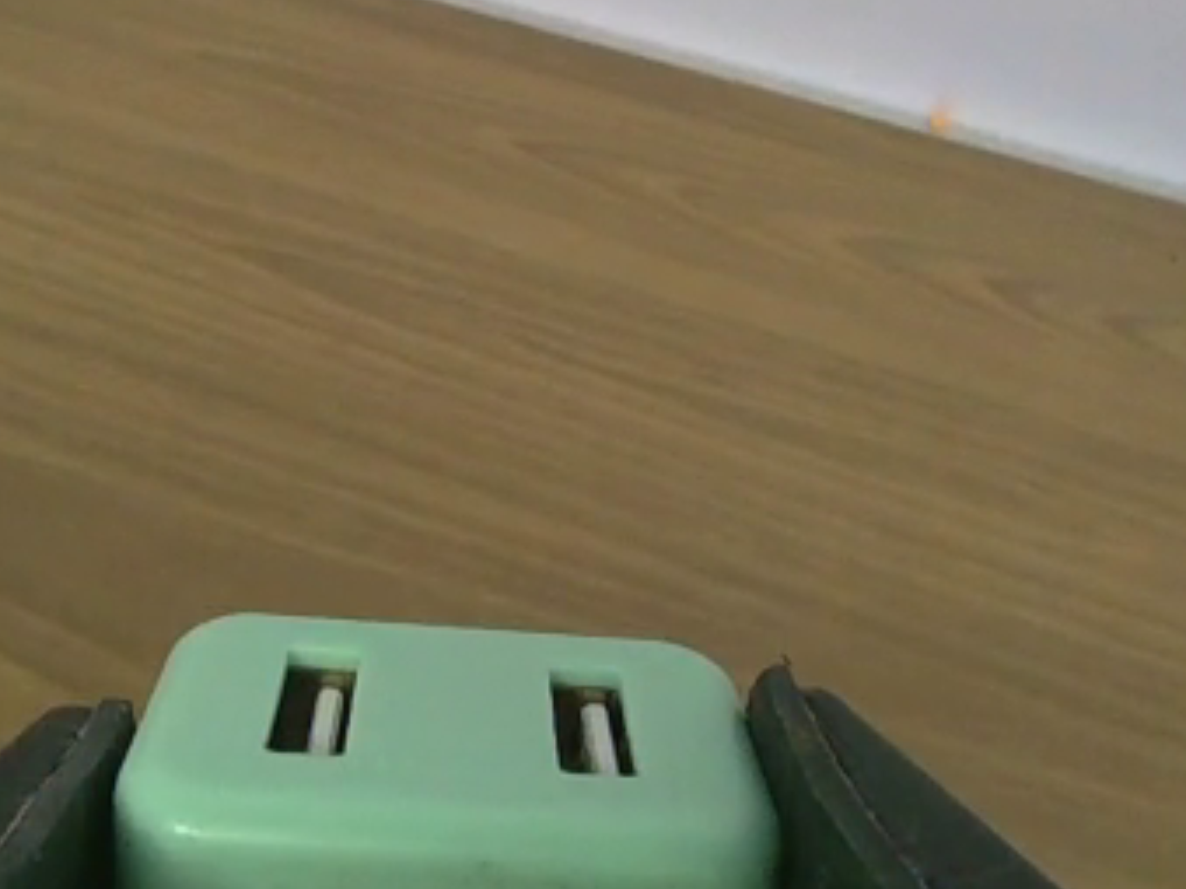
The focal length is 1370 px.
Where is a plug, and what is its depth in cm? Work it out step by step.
Location: (446, 876)
Edge pixels: (120, 878), (771, 878)
Size in pixels = 771 - 120 = 651 px
True size: about 3.7 cm
Distance = focal length * true size / size in pixels = 1370 * 3.7 / 651 = 7.8 cm
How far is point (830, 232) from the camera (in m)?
0.361
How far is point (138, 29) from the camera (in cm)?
40.8
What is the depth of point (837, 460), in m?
0.304
